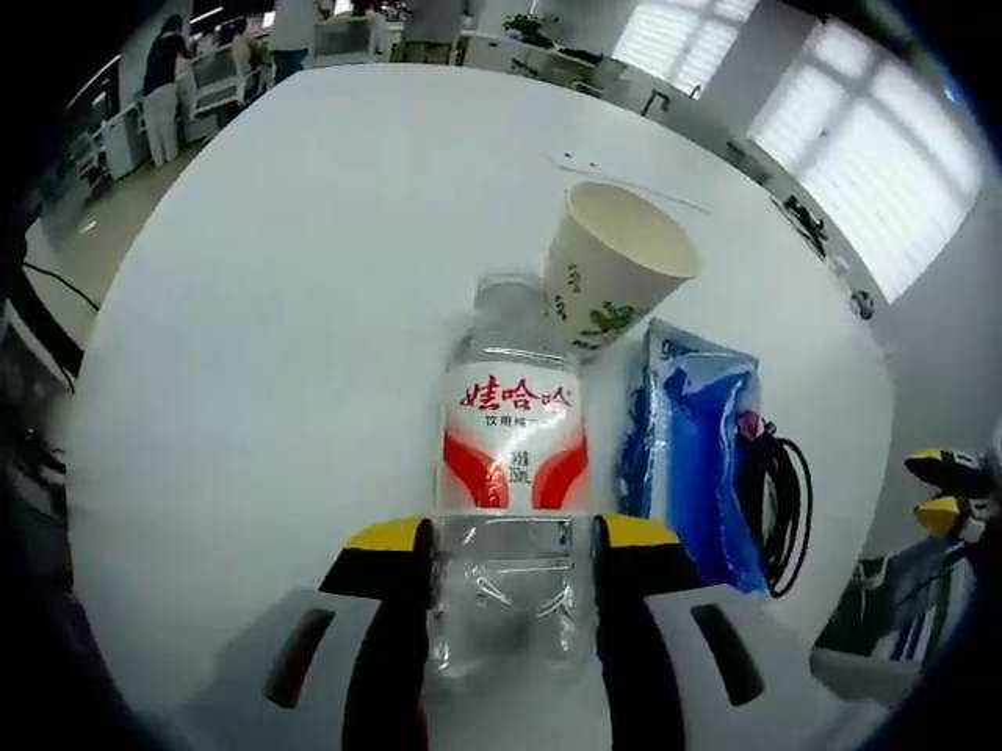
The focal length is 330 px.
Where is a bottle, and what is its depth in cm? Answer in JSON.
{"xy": [512, 590], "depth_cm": 8.0}
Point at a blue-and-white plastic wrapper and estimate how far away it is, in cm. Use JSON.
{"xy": [697, 387], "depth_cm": 16.5}
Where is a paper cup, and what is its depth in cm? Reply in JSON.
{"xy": [620, 254], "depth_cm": 11.6}
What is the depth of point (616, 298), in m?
0.137
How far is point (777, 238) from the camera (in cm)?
56.2
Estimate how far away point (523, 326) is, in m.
0.130
